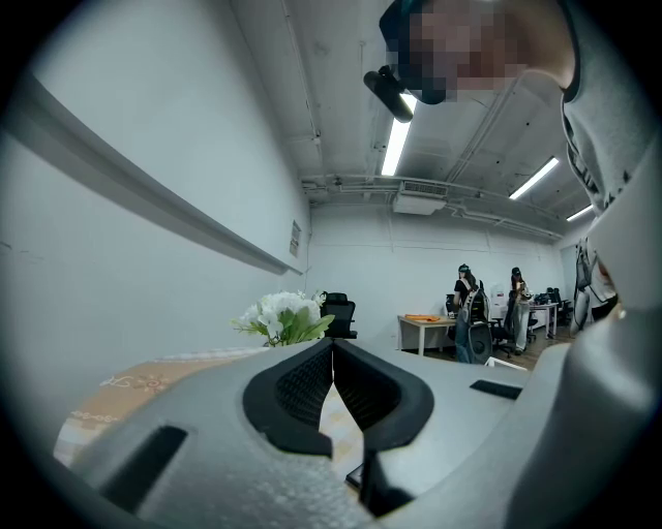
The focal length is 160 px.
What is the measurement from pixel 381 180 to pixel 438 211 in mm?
1614

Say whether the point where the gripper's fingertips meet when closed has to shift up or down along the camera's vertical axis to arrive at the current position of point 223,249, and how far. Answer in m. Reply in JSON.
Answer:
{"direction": "up", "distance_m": 0.159}

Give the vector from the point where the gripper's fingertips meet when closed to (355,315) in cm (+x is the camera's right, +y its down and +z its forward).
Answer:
(47.6, 95.5, 268.4)

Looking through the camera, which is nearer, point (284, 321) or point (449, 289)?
point (284, 321)

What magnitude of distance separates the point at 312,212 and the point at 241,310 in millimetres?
2540

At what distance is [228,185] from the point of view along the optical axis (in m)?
0.98

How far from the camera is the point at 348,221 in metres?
3.20

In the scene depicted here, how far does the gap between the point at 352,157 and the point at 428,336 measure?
352.8cm

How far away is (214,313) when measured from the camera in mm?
1063

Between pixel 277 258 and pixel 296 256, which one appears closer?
pixel 277 258

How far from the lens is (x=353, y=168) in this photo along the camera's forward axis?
2543 millimetres

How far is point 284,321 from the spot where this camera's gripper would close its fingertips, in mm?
162

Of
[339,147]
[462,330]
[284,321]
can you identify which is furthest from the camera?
[339,147]

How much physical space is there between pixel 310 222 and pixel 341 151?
154.8cm

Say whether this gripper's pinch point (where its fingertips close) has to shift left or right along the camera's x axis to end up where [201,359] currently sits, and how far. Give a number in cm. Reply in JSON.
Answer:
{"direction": "left", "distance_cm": 53.9}

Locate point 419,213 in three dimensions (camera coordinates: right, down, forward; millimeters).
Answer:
(1887, -1020, 2922)

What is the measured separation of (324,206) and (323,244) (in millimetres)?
893

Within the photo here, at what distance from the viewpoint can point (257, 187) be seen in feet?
4.44

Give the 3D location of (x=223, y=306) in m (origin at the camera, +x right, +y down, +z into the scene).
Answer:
(-0.915, 0.389, 1.176)

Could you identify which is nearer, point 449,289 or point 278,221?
point 278,221

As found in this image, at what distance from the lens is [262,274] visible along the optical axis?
181.3cm

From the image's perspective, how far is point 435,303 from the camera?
2672 mm

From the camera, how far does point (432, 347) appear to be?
8.059ft

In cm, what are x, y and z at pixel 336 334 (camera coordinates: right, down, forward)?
(9.9, 98.3, 198.9)

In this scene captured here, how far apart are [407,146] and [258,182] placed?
2.31 metres

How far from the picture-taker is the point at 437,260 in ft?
9.36

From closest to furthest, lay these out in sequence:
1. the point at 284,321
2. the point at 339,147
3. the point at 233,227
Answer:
1. the point at 284,321
2. the point at 233,227
3. the point at 339,147
